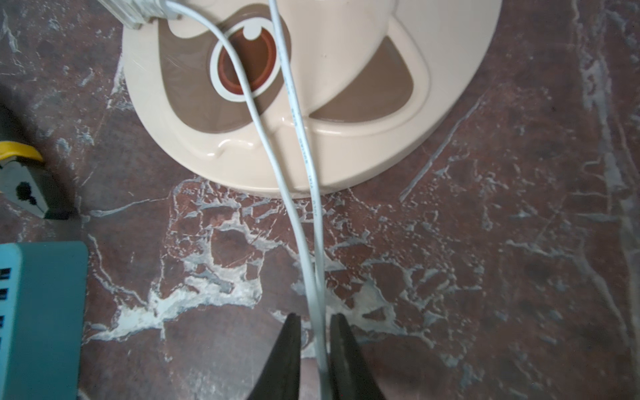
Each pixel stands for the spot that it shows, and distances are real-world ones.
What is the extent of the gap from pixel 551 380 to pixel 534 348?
1.2 cm

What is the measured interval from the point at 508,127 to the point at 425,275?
8.2cm

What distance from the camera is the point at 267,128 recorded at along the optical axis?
0.11 meters

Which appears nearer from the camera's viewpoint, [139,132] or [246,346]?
[246,346]

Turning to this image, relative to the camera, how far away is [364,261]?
11.5 cm

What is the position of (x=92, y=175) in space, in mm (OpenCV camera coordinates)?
(-154, -14, 156)

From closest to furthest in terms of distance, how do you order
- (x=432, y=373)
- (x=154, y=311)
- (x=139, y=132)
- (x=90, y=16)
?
(x=432, y=373), (x=154, y=311), (x=139, y=132), (x=90, y=16)

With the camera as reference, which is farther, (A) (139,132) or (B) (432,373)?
(A) (139,132)

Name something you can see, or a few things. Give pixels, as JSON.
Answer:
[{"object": "white fan cord", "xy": [294, 214]}]

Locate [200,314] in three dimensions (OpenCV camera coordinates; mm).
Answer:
(-64, 61, 126)

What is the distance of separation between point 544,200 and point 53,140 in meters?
0.31

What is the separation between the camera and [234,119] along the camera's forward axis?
0.368 ft

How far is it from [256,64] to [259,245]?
8.8cm

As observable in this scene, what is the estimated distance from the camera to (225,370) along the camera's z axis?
0.389 ft

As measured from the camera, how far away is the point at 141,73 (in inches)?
5.25

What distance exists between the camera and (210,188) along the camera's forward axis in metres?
0.14

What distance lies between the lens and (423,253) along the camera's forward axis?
0.364 feet

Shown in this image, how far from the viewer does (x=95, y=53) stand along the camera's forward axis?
175mm
